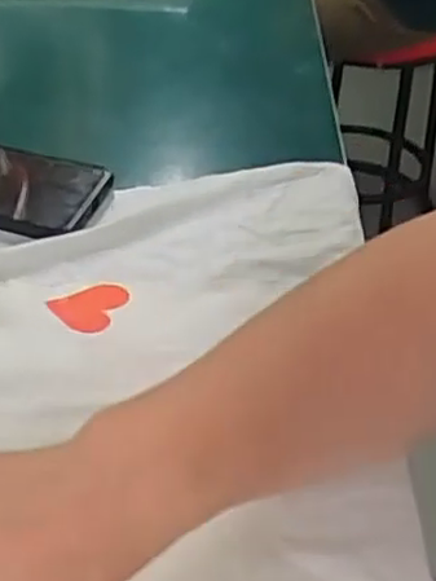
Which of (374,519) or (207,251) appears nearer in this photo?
(374,519)

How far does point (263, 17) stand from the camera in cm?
124.3

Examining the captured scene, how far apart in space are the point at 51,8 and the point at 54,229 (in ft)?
1.409

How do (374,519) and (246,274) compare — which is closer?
(374,519)

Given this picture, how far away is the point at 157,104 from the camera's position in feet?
2.183

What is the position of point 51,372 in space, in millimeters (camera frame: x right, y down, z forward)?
(-87, 42, 413)

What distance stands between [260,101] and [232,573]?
0.419m

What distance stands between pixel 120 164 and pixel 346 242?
0.701ft

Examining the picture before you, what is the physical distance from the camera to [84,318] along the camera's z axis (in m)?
0.451

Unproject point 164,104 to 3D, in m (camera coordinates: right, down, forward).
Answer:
(-0.044, -0.152, 0.663)

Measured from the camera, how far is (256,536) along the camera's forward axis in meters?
0.345

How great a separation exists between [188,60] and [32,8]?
0.801 ft

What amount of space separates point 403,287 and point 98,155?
36.1 cm

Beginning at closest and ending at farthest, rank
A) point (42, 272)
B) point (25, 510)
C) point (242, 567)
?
1. point (25, 510)
2. point (242, 567)
3. point (42, 272)

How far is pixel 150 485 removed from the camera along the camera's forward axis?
266mm

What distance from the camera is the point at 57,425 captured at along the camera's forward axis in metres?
0.389

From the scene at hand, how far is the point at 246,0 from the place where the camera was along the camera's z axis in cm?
120.8

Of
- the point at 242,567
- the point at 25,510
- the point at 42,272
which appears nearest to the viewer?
the point at 25,510

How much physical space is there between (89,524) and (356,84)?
1.715m

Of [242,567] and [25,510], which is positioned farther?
[242,567]

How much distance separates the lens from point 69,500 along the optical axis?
0.842 ft

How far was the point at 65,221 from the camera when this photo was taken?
51.0 centimetres

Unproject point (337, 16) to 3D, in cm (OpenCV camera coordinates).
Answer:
(19.4, -45.6, 138.4)
